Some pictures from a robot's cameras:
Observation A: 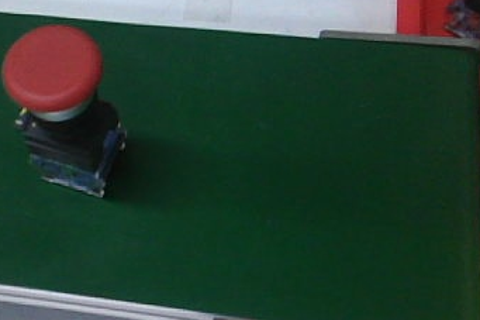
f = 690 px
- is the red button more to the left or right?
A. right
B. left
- B
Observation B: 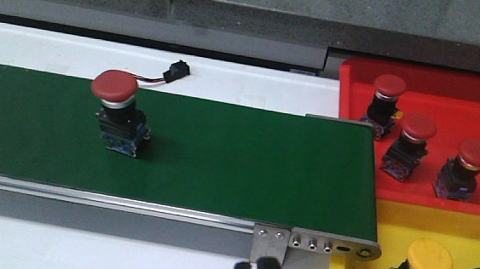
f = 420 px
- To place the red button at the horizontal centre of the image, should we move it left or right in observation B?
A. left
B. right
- B
